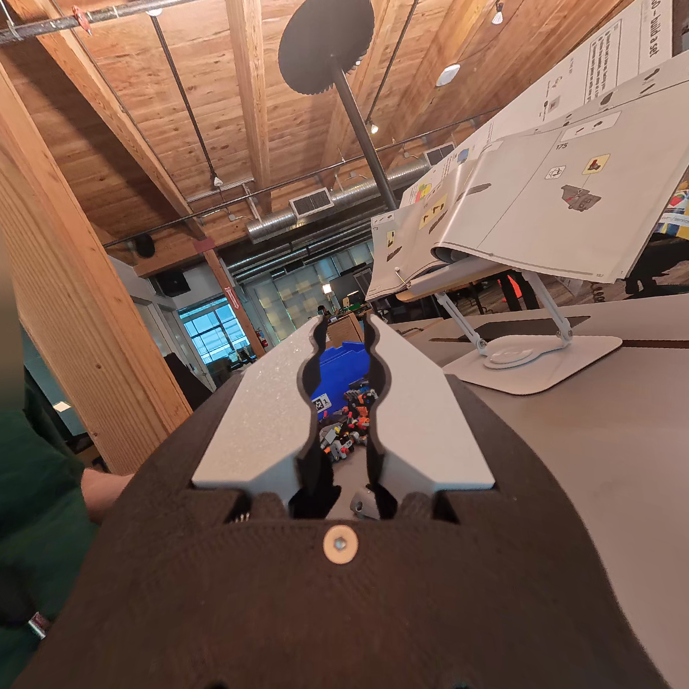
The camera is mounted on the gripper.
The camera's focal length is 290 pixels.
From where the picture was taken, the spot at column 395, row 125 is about 480 centimeters away.
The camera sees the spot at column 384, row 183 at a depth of 121 centimeters.
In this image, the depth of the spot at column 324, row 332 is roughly 13 centimeters.
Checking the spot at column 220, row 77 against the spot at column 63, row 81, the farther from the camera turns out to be the spot at column 220, row 77.
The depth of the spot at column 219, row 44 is 252 centimeters.
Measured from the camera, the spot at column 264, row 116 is 298 centimeters away.
